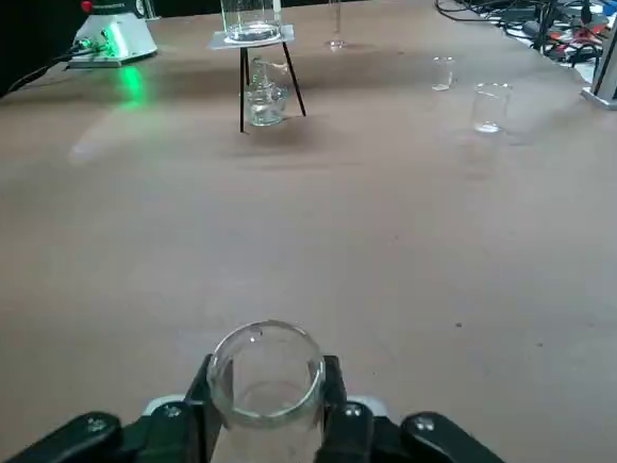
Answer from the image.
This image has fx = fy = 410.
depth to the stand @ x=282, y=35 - 59.2 cm
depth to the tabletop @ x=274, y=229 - 43.5 cm
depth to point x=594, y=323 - 31.4 cm
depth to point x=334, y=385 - 12.5 cm
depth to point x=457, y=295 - 34.5 cm
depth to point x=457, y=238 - 40.4 cm
